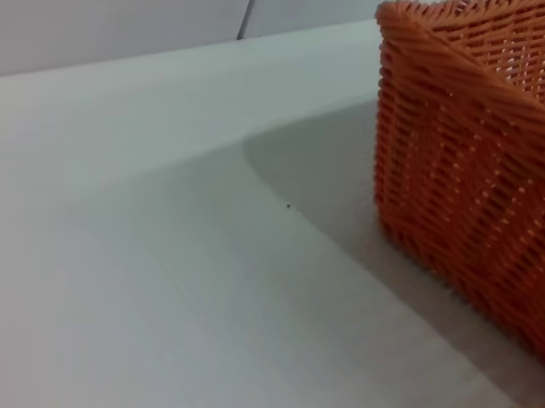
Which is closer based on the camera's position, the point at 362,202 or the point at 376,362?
the point at 376,362

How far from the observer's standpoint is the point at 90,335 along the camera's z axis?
10.08 inches

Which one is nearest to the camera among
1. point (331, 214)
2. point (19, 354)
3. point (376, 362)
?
point (19, 354)

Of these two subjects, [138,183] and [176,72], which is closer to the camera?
[138,183]

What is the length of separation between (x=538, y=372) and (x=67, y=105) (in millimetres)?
242

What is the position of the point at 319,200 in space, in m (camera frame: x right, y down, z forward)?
(0.023, -0.002, 0.361)

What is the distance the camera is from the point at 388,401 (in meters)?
0.279

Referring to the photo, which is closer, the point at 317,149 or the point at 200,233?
the point at 200,233

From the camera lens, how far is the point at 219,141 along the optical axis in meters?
0.370

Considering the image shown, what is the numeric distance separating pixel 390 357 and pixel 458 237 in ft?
0.197

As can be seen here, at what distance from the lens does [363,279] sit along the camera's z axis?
328 mm

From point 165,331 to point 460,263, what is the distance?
0.134 metres

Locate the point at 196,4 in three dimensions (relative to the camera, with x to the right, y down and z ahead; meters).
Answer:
(-0.042, -0.110, 0.402)

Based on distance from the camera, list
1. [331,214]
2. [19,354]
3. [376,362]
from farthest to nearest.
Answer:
[331,214] → [376,362] → [19,354]

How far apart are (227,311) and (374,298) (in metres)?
0.071

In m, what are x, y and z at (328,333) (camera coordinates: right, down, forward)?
(0.022, 0.051, 0.295)

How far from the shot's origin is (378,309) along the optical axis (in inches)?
12.43

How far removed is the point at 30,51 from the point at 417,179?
0.188m

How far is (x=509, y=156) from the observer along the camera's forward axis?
0.896 feet

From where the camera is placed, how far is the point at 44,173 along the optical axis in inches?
12.12

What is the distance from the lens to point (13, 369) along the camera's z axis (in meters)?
0.237

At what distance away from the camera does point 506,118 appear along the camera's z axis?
262 mm

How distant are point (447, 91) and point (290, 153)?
118mm
